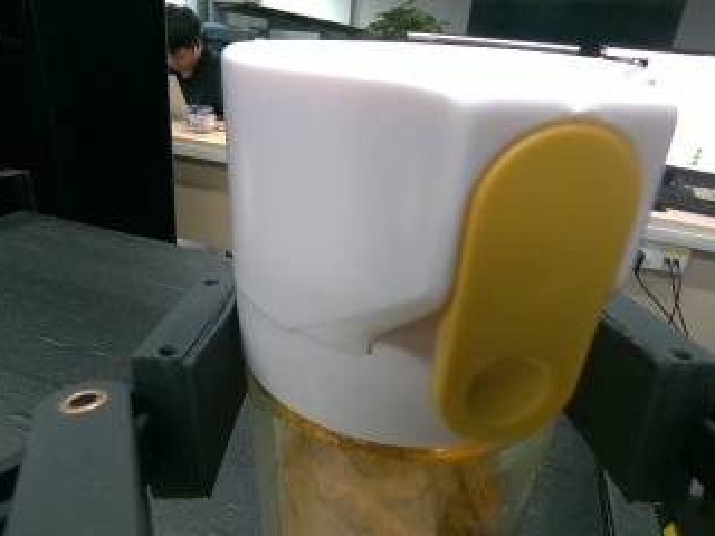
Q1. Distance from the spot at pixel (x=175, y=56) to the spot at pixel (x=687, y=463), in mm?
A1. 2277 mm

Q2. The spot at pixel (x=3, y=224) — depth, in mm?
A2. 344 mm

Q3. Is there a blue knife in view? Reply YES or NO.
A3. NO

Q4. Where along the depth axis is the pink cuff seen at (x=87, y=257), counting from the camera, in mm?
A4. No pink cuff in view

